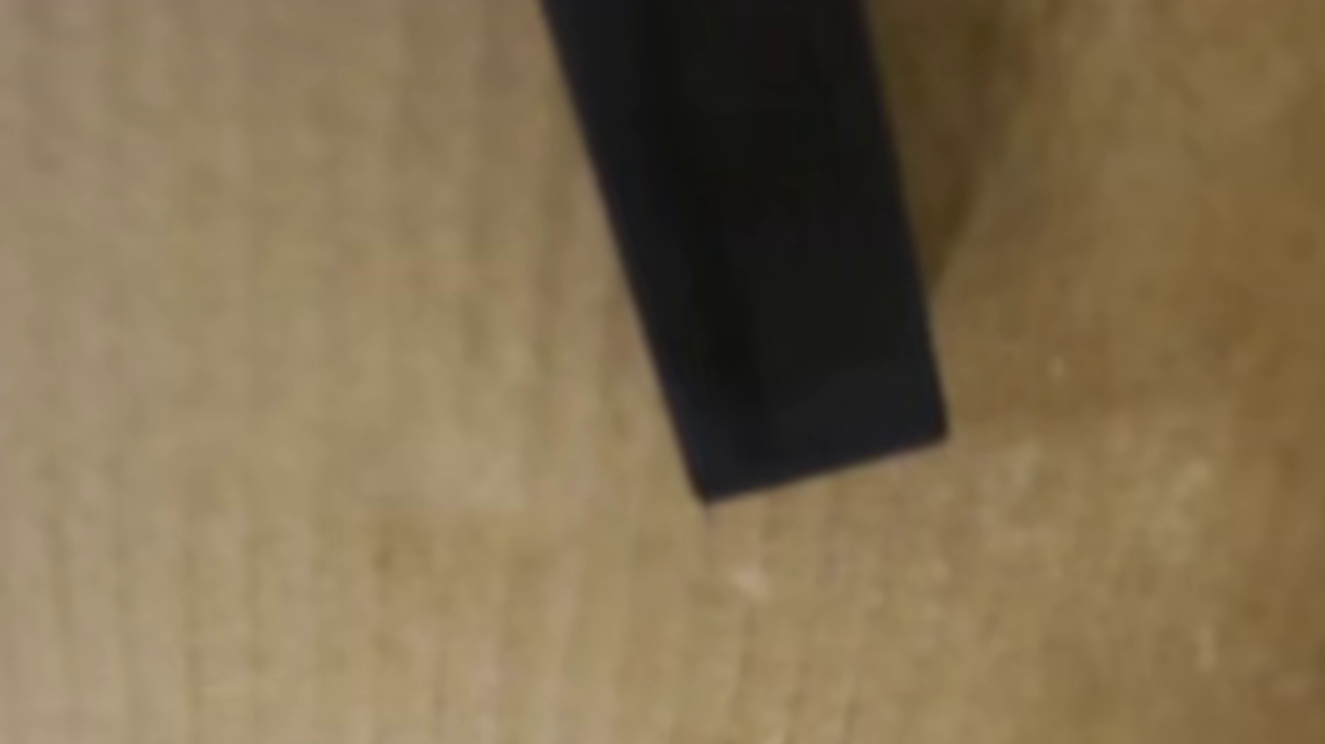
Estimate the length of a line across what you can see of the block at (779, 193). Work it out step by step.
True size: about 1.5 cm
Edges: (614, 238), (897, 161)
Size in pixels = sqrt((897 - 614)^2 + (238 - 161)^2) = 293 px
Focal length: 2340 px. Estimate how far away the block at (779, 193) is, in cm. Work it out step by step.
Distance = focal length * true size / size in pixels = 2340 * 1.5 / 293 = 12.0 cm
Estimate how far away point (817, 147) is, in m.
0.119
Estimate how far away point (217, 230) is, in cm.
14.0
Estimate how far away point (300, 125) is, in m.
0.138
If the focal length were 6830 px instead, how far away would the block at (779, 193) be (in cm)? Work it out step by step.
Distance = focal length * true size / size in pixels = 6830 * 1.5 / 293 = 35.0 cm
